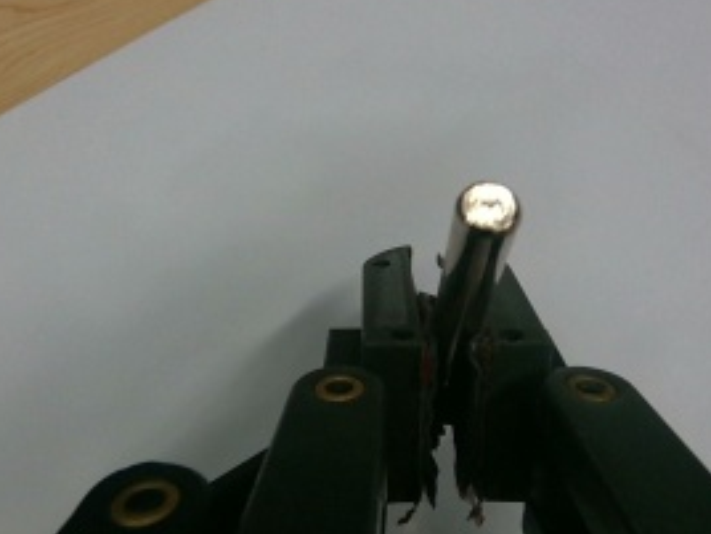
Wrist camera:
- Please tell me the depth of the shiny metal pin at (473,267) as seen from the camera.
- Approximately 2.7 inches
- Judge whether the surface at (274,224) lies more than 10 inches away from the camera.
- No
- Say which is nearer to the lens: the surface at (96,83) or the surface at (30,439).
- The surface at (30,439)
- What's the spatial distance between the surface at (96,83) and the surface at (656,110)?
- Approximately 6.0 inches
- What is the distance between the camera and the surface at (141,171)?
- Approximately 5.7 inches
- Which object has the greater depth, the surface at (656,110) or the surface at (640,322)?
- The surface at (656,110)
- In this picture, how far from the camera is the surface at (99,142)?
- Approximately 5.8 inches
